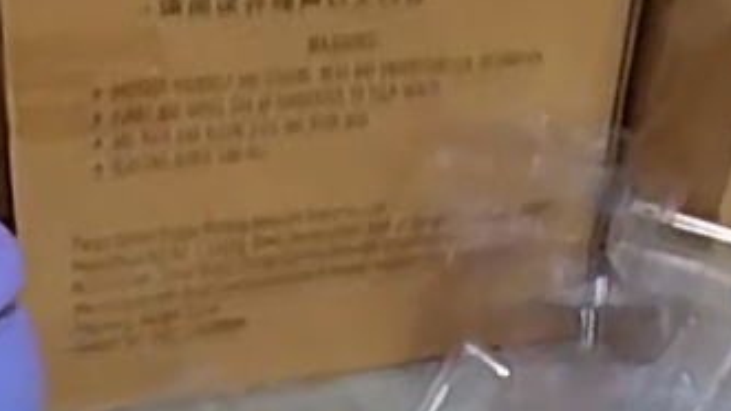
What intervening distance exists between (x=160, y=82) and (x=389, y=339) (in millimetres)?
175

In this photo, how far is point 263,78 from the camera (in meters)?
0.593

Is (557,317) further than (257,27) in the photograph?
Yes

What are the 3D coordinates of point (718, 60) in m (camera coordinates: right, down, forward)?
(0.157, -0.064, 0.626)

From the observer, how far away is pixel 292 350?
25.84 inches

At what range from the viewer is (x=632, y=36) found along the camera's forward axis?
64.6 cm

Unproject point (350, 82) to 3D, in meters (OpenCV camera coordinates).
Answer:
(-0.007, -0.053, 0.612)

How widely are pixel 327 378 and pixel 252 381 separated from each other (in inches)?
1.48

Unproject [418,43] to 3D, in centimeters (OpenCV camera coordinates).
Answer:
(2.3, -7.0, 61.5)

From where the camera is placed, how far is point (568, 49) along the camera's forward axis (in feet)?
2.112

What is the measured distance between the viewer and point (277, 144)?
60.7 centimetres

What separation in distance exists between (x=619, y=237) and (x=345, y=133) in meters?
0.128

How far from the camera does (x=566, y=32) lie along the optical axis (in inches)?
25.18

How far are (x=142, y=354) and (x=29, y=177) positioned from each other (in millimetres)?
102

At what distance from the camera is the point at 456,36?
621 mm

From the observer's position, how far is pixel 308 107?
607 mm

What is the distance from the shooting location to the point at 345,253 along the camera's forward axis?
25.55 inches

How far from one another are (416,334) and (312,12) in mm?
169

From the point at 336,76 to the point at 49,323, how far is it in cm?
16.1

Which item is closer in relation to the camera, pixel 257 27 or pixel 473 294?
pixel 257 27
